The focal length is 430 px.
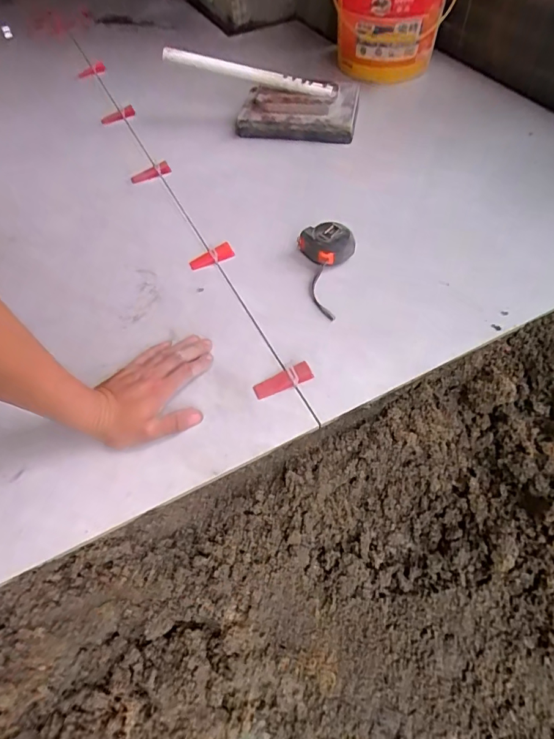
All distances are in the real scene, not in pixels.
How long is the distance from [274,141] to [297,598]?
802 millimetres

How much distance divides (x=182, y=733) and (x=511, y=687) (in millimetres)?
337

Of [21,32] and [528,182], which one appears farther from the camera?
[21,32]

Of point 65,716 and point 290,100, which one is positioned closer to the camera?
point 65,716

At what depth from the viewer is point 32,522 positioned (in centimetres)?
45.8

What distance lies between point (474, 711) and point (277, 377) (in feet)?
1.315

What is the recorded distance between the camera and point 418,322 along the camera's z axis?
58.0 centimetres

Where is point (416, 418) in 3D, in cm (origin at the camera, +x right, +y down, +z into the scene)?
(17.9, 6.3, 55.9)

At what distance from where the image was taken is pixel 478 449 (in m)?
0.562

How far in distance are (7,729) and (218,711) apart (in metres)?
0.208

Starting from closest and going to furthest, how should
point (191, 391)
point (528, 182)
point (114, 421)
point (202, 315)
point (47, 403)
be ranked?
point (47, 403) < point (114, 421) < point (191, 391) < point (202, 315) < point (528, 182)

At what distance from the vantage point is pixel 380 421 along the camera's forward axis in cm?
55.8

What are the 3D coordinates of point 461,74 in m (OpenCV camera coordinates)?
(0.364, -0.581, 0.858)

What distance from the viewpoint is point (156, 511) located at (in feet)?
1.521

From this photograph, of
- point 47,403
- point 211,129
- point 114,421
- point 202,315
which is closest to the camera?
point 47,403

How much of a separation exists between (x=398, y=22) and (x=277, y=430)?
0.838 meters

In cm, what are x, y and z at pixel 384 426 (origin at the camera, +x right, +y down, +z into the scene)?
(13.8, 7.2, 55.4)

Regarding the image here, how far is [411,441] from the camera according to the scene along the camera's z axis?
55.2 cm

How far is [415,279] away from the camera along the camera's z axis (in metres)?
0.623

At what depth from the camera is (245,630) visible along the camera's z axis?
0.458 metres

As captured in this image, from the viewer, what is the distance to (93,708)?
443 mm

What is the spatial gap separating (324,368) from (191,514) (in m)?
0.235
